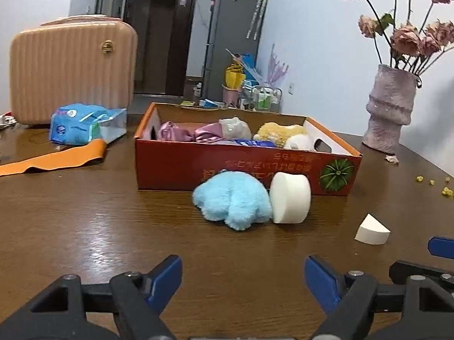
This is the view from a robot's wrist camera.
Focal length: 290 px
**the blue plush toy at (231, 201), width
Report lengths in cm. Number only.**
8.3

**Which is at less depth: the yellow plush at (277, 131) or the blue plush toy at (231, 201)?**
blue plush toy

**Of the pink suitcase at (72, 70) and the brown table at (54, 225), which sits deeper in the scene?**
pink suitcase

